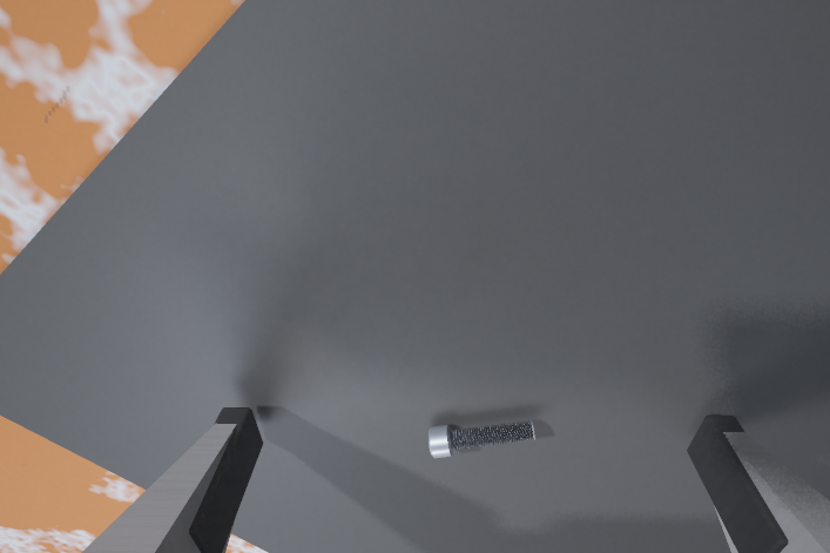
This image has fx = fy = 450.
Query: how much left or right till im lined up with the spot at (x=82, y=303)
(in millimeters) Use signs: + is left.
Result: 87
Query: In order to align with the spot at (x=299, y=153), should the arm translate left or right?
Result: left
